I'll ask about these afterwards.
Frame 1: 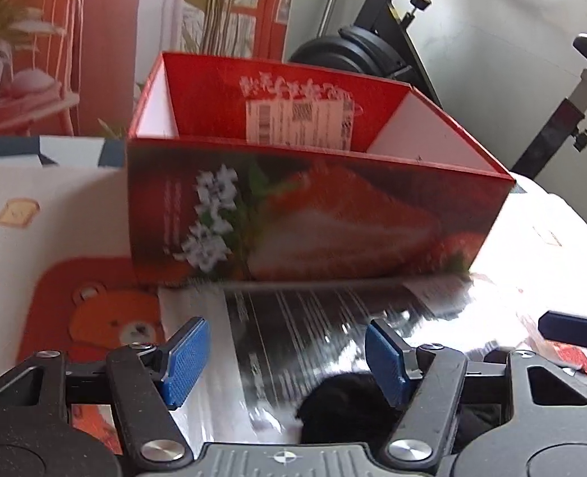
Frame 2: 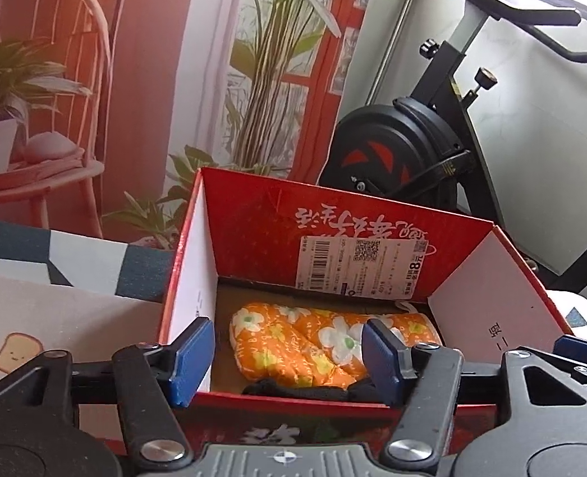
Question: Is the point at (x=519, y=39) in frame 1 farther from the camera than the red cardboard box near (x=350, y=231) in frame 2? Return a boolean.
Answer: True

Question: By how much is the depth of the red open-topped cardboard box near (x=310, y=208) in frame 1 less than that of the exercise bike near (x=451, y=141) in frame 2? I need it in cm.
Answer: 66.5 cm

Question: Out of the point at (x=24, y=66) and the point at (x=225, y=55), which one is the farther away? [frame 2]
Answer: The point at (x=225, y=55)

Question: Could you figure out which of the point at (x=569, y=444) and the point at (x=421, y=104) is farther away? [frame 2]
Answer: The point at (x=421, y=104)

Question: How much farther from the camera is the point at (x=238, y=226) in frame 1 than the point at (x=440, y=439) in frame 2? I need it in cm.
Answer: 23.4 cm

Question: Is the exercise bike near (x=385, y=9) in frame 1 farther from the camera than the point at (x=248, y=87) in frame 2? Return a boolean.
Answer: True

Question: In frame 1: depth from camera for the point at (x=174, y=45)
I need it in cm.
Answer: Roughly 75.4 cm

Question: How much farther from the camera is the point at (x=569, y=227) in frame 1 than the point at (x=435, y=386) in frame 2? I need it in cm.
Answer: 47.9 cm

